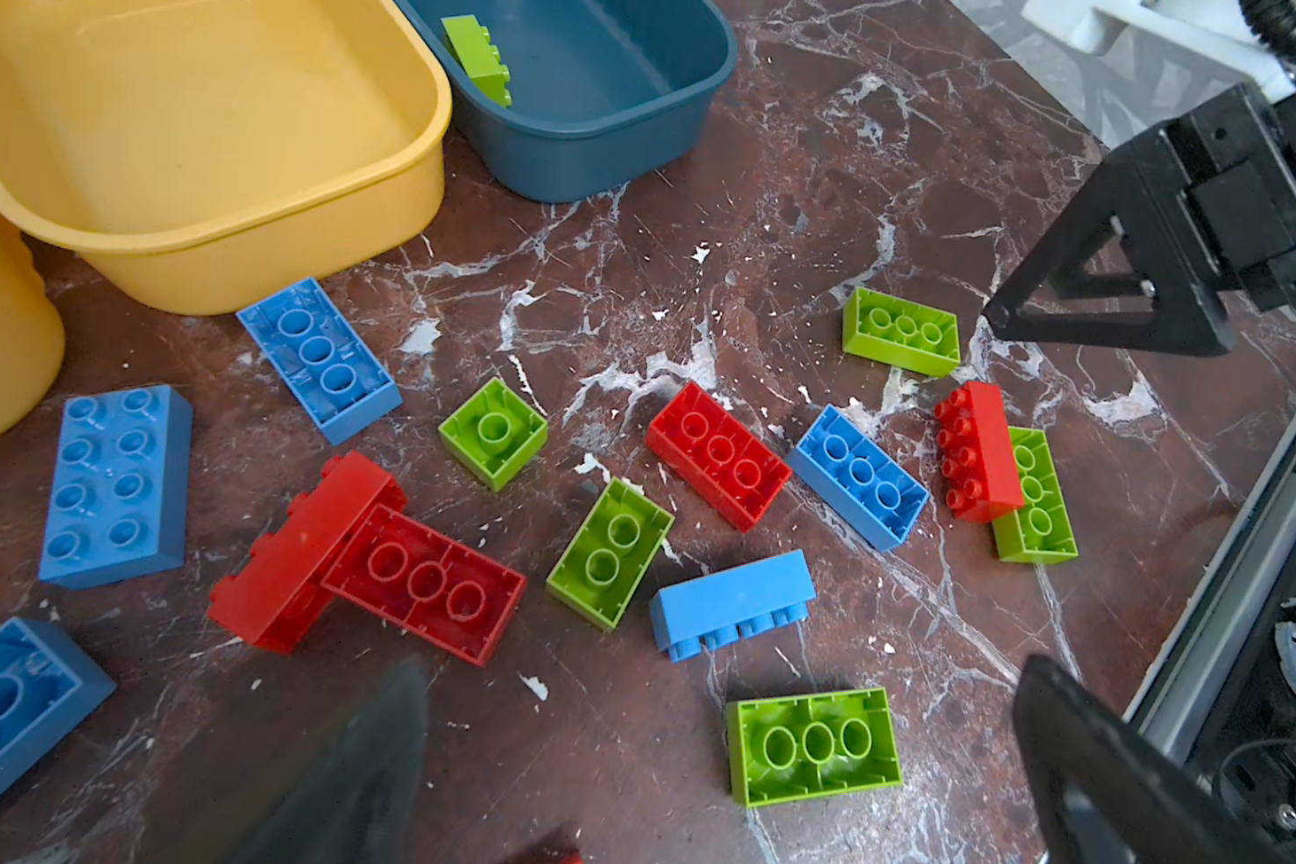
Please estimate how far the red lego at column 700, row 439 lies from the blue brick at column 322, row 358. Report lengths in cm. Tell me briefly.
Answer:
About 17.0 cm apart.
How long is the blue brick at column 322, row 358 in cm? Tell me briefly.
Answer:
Looks like 7.0 cm.
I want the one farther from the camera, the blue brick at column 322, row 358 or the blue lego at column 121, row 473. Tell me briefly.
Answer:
The blue brick, by depth.
